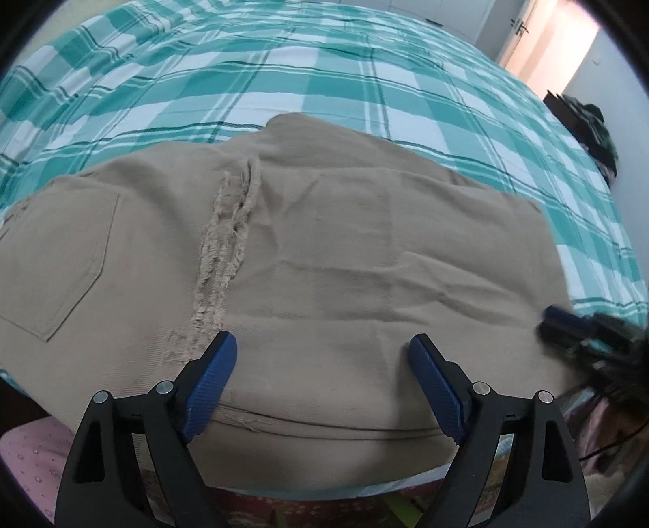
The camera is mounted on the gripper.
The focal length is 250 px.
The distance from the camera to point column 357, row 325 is 13 cm.
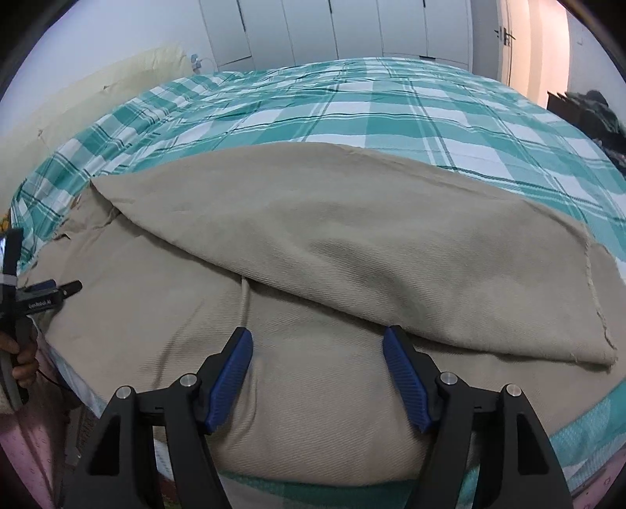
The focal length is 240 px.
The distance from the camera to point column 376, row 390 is 9 cm.
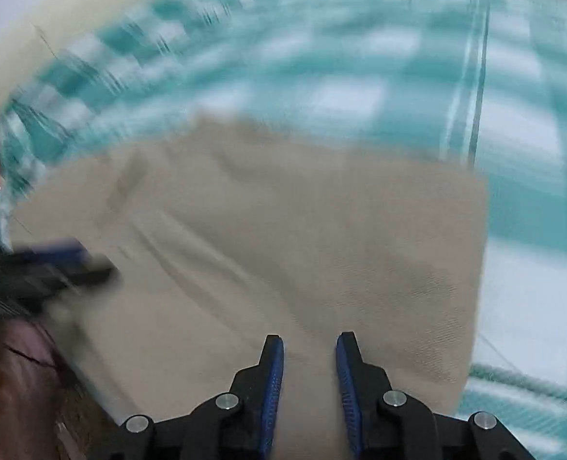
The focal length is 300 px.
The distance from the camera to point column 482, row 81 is 23 cm.
